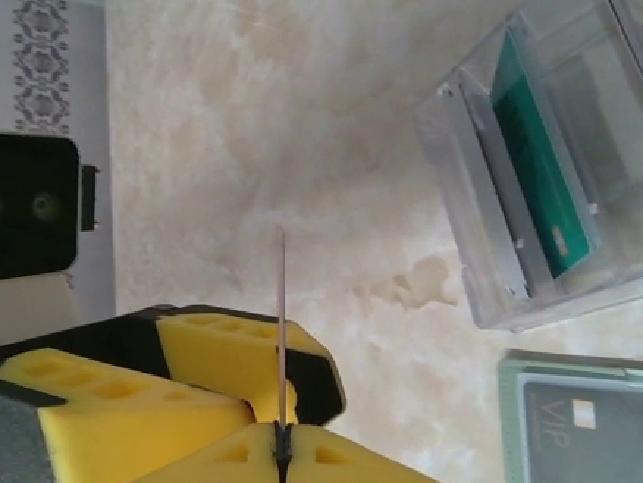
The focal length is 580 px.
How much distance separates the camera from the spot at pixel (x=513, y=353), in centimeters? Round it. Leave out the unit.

28

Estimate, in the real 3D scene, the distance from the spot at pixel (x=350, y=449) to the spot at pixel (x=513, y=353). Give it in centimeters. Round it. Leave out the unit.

22

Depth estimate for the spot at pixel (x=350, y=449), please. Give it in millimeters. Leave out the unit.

80

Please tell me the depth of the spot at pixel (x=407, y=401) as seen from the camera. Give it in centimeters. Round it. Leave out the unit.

33

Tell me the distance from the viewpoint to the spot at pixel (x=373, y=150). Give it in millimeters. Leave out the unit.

350

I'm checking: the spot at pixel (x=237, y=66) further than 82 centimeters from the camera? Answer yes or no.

No.

